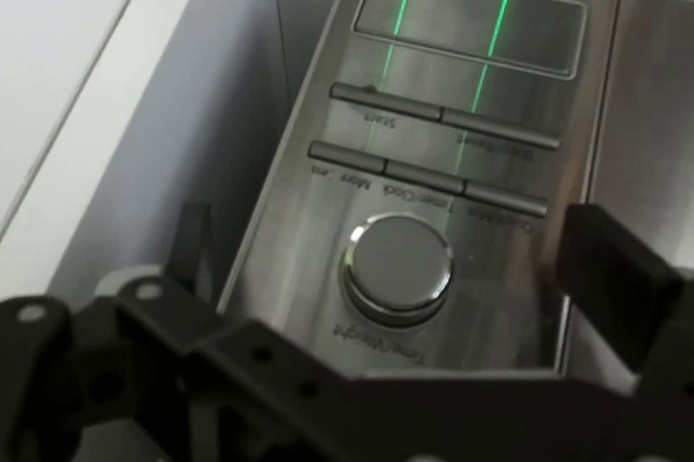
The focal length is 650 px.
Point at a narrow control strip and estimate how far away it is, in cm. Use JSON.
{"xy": [371, 98], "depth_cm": 20.5}
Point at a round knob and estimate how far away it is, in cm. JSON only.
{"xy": [399, 253], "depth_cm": 16.8}
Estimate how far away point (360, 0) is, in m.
0.223
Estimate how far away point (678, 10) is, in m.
0.209
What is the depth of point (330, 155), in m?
0.198
